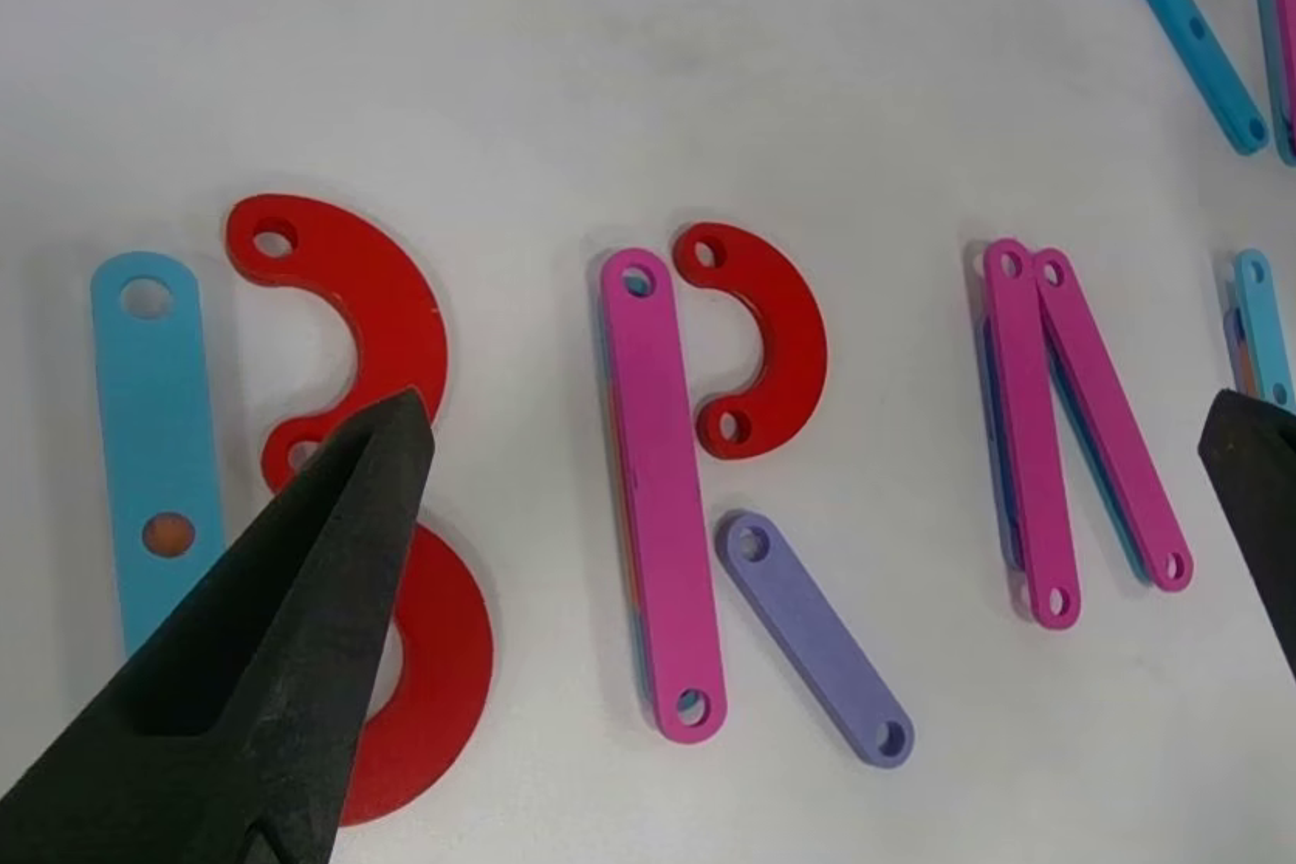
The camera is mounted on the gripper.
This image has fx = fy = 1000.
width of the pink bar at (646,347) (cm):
2.1
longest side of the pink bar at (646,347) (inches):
5.2
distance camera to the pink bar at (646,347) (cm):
26.7
